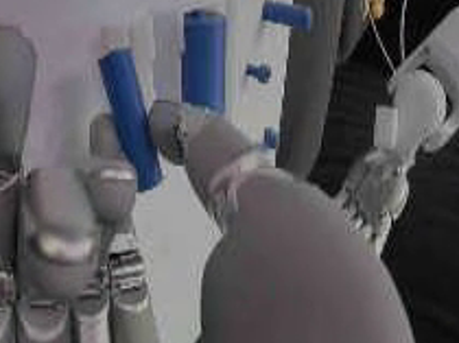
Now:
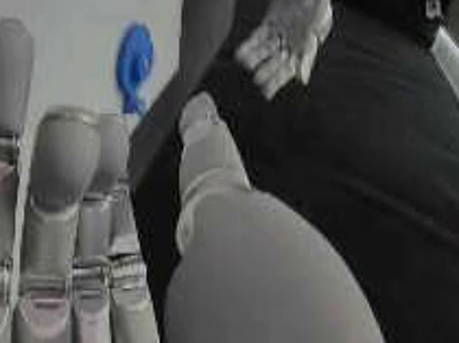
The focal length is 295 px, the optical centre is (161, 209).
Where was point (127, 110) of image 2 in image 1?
hidden
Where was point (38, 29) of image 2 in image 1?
[159, 300]
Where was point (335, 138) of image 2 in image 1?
[419, 259]
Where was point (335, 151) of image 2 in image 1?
[418, 274]
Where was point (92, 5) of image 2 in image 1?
[200, 256]
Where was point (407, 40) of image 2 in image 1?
out of view
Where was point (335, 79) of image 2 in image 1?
[423, 189]
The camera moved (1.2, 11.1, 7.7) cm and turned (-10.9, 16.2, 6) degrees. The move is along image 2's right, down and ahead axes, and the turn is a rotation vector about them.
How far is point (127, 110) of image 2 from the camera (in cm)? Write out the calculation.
Same point in image 1: hidden, so can't triangulate
Depth by eye ≈ 31.7 cm
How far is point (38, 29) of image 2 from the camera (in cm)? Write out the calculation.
Same point in image 1: (159, 300)
Lens distortion: too large to triangulate
Depth by eye ≈ 16.6 cm
